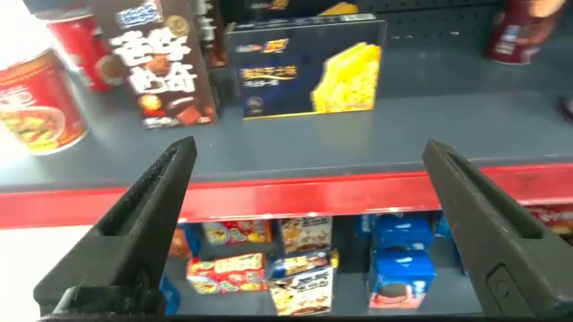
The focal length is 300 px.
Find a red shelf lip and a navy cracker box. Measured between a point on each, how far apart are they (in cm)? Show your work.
Red shelf lip: pixel (395, 191), depth: about 28.5 cm
Navy cracker box: pixel (305, 61), depth: about 31.1 cm
Difference in the image plane: about 15.9 cm
Depth difference = 31.1 - 28.5 = 2.6 cm
Straight-line distance = sqrt(difference in the image plane^2 + depth difference^2) = sqrt(15.9^2 + 2.6^2) = 16.1 cm
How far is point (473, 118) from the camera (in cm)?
33.9
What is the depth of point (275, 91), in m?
0.332
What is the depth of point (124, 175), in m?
0.299
